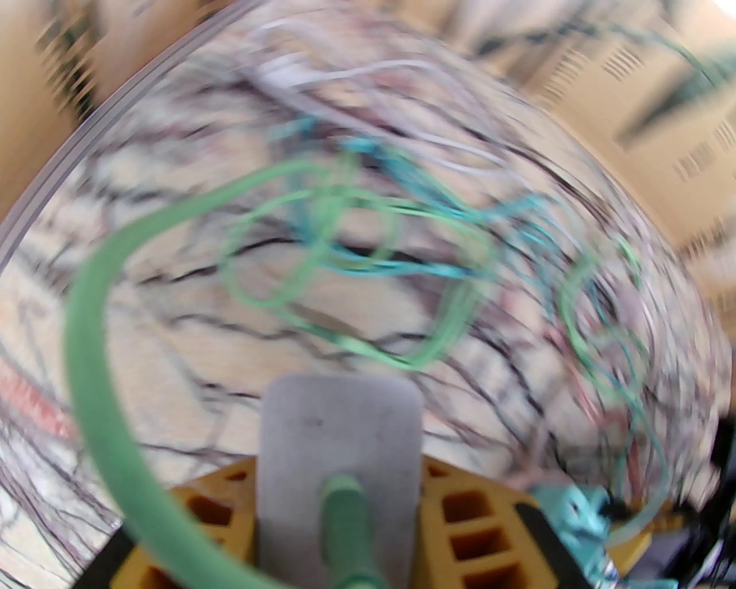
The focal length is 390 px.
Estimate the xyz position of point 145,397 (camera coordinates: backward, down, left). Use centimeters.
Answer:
(-19.0, 6.4, 10.7)

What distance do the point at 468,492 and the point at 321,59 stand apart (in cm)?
34.5

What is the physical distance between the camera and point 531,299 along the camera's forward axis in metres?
0.28

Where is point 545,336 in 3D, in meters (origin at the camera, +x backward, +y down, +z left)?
(-0.279, 0.044, -0.174)

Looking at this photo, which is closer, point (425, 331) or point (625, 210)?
point (425, 331)

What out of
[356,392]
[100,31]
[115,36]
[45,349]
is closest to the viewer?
[356,392]

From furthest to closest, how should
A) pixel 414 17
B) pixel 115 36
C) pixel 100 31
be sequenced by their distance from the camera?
pixel 414 17 → pixel 115 36 → pixel 100 31

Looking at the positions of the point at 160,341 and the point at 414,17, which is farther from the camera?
the point at 414,17

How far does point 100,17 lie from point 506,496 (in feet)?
1.24

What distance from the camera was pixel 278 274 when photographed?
0.770ft

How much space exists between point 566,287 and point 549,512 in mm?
209

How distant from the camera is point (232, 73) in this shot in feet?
0.91

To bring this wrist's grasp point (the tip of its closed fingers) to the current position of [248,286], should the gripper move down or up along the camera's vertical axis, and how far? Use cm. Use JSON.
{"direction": "up", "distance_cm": 4.4}

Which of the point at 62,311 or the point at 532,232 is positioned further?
the point at 532,232

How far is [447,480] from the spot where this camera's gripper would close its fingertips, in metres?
0.04

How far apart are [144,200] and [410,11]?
1.298ft

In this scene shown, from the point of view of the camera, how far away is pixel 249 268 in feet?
0.76

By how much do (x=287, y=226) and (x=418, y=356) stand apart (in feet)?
0.39

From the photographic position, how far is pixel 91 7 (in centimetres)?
18.8

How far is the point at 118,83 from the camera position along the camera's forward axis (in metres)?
0.29

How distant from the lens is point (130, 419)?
0.603 feet

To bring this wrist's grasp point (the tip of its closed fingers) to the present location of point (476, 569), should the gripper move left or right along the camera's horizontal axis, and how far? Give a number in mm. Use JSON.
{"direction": "right", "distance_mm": 28}

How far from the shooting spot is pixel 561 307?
0.29 meters

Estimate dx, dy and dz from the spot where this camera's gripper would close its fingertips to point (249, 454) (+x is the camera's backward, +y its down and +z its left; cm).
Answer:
(-10.5, 5.0, 4.3)

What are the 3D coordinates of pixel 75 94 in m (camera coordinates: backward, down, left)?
(-0.241, -0.166, 0.228)

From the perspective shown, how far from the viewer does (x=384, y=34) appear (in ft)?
1.15

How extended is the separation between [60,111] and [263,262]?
0.773 ft
